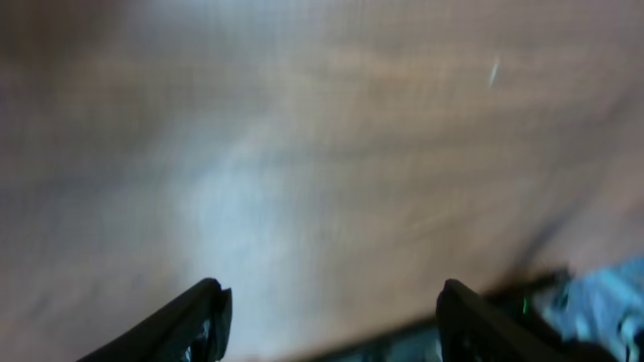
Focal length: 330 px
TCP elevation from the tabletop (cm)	15.4
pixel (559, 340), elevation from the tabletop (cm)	9.6
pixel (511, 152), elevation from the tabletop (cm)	0.0
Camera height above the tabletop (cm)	21.1
